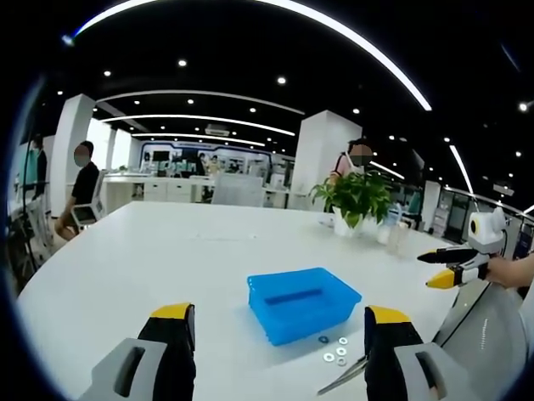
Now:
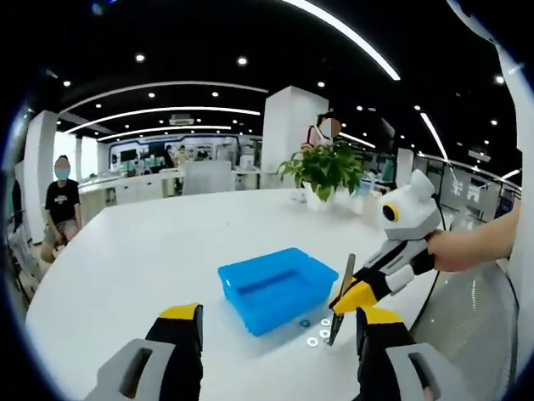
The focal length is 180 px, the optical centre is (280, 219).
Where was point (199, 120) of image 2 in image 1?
[234, 133]
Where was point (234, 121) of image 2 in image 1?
[268, 139]
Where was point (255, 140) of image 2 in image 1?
[288, 160]
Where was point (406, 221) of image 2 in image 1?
moved
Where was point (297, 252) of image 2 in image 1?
[324, 272]
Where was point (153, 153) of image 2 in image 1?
[185, 158]
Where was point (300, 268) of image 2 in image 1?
[326, 287]
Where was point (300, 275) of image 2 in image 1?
[325, 294]
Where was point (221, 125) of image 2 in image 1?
[255, 141]
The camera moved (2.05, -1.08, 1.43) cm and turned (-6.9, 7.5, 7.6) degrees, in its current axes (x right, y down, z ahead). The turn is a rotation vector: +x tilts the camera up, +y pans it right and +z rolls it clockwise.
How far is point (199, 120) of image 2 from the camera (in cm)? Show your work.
Match in image 1: (234, 133)
Lens distortion: too large to triangulate
Estimated depth ≈ 413.7 cm
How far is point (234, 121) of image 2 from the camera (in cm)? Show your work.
Match in image 1: (268, 139)
Lens distortion: too large to triangulate
Estimated depth ≈ 445.1 cm
